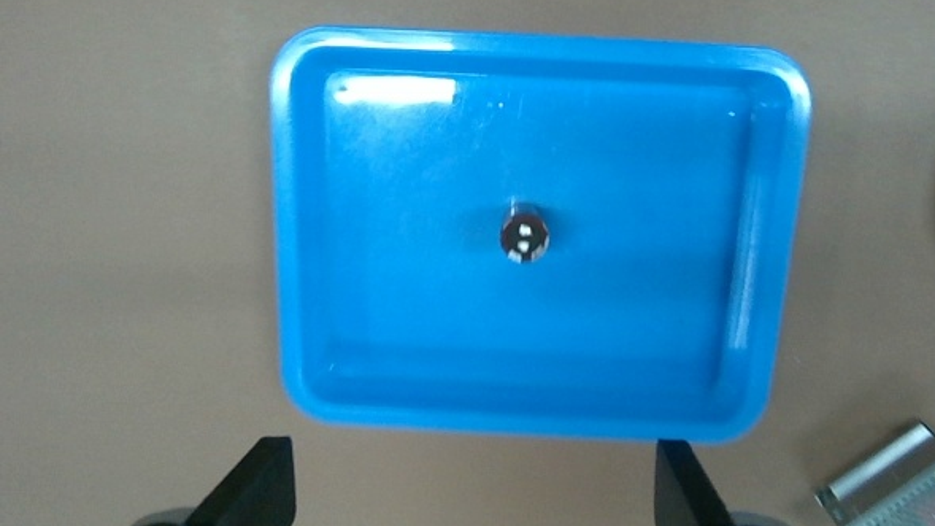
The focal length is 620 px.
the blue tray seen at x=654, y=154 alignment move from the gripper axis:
right: 10.5 centimetres; up: 9.7 centimetres
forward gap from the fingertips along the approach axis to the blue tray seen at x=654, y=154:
25.7 centimetres
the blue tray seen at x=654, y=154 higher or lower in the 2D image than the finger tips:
higher
